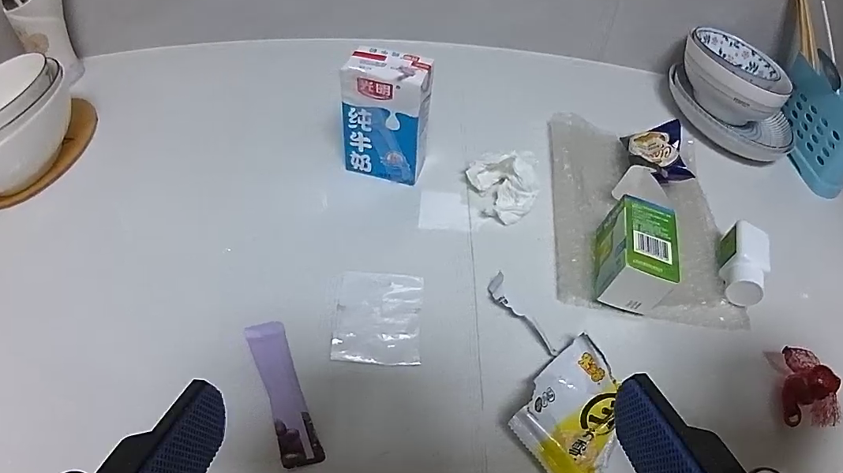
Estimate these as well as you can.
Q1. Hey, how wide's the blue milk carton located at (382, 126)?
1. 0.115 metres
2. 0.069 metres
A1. 2. 0.069 metres

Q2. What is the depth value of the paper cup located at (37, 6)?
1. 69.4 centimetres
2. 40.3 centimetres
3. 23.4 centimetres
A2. 2. 40.3 centimetres

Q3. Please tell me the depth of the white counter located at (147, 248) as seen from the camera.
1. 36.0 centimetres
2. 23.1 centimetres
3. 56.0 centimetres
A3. 1. 36.0 centimetres

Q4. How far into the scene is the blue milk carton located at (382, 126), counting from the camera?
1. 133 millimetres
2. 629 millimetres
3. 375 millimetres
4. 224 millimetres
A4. 3. 375 millimetres

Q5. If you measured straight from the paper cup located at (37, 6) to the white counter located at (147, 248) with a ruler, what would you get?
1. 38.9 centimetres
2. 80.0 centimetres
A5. 1. 38.9 centimetres

